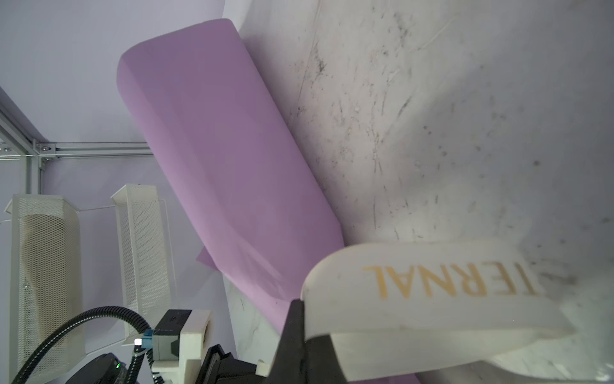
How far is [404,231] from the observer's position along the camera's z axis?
0.136 metres

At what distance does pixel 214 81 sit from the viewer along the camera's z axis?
185 mm

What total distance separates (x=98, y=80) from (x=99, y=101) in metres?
0.069

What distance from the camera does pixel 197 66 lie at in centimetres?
18.3

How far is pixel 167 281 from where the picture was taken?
1.678ft

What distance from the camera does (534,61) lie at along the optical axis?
0.271ft

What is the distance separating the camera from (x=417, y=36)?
117mm

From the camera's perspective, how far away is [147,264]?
1.586ft

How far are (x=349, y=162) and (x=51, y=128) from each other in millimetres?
749

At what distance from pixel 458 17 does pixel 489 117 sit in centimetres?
4.7

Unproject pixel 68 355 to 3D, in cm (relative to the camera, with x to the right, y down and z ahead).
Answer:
(-44.3, 30.0, 40.7)

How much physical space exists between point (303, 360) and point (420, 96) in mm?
127

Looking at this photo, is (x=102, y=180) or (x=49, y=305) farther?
(x=102, y=180)

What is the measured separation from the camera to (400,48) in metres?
0.125

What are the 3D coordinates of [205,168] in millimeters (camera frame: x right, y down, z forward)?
(-73, -12, 162)

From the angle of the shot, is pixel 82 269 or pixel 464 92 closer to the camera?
pixel 464 92

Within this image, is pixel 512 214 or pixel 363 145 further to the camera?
pixel 363 145

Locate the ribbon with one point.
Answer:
[432, 282]
